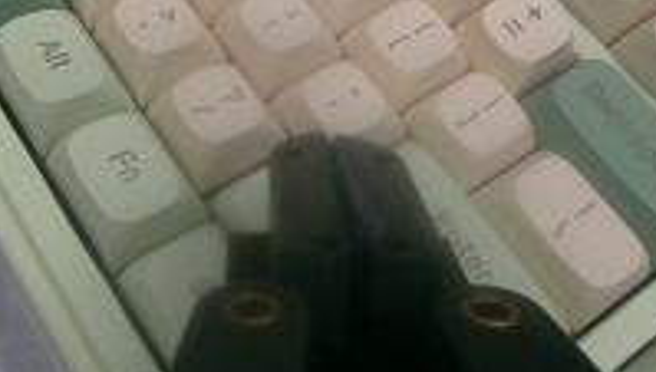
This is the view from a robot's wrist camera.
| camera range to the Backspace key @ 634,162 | 0.12 metres |
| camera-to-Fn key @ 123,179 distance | 0.11 metres |
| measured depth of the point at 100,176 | 0.11 metres |
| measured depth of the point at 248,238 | 0.09 metres |
